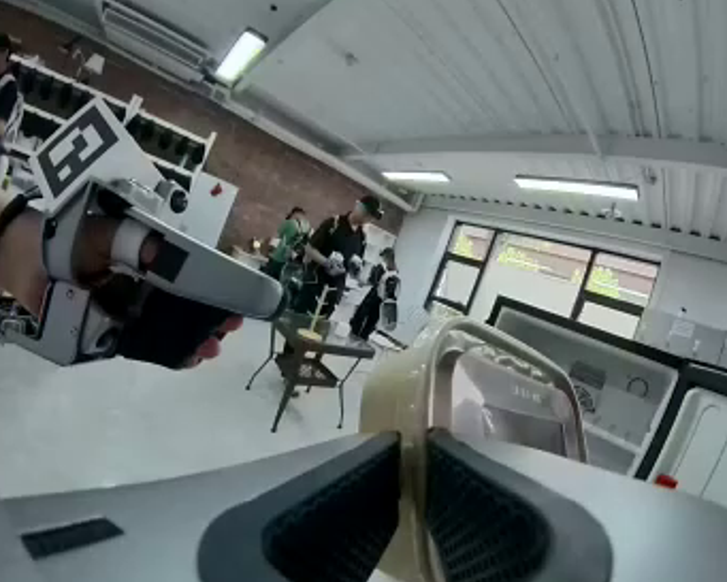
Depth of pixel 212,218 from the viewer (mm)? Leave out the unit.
3933

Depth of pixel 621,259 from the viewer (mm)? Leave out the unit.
3327

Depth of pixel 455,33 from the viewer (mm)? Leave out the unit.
1780

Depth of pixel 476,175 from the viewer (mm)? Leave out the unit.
4001

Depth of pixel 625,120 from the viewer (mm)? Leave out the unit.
1715

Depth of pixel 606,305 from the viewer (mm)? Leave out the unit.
3404

